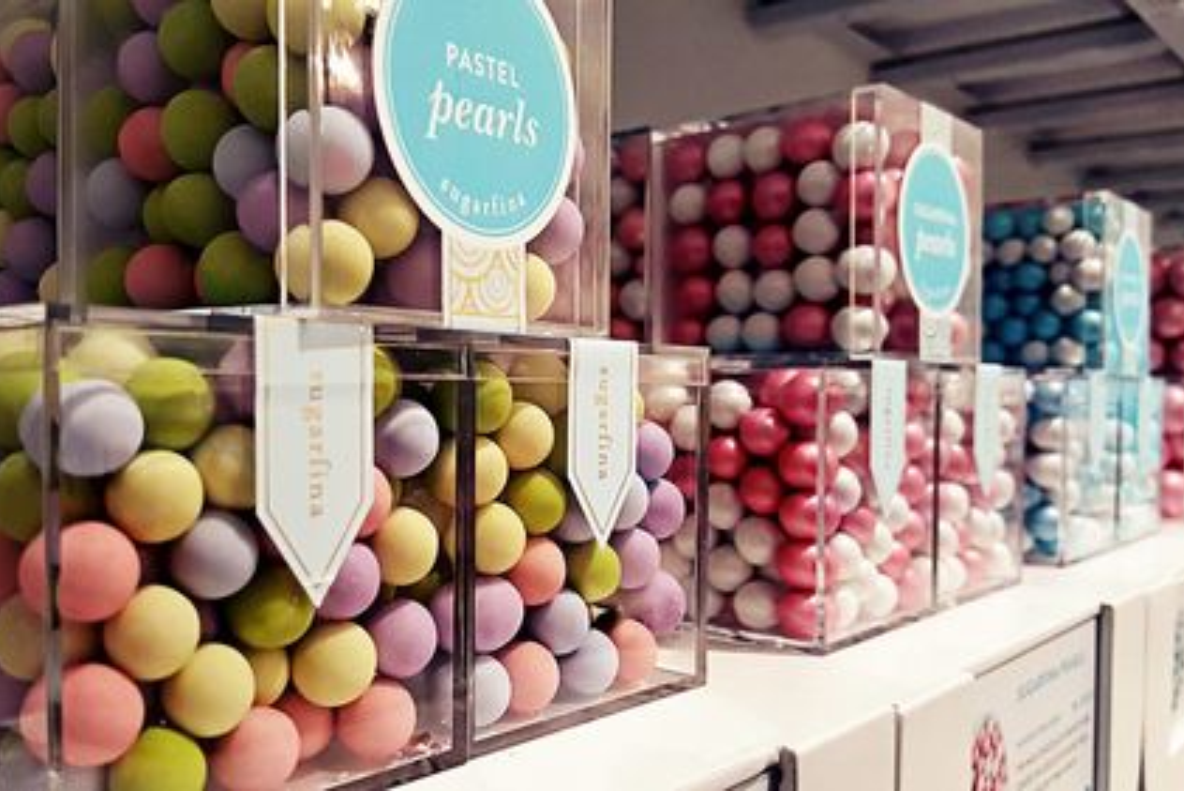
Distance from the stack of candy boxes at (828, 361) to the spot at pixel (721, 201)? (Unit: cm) 4.9
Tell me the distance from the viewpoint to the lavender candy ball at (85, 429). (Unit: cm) 21.7
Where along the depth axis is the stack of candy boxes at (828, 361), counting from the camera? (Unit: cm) 35.7
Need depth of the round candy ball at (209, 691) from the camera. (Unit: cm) 22.6
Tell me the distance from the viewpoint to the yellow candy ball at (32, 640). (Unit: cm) 21.9
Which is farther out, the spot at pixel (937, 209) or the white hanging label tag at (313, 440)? spot at pixel (937, 209)
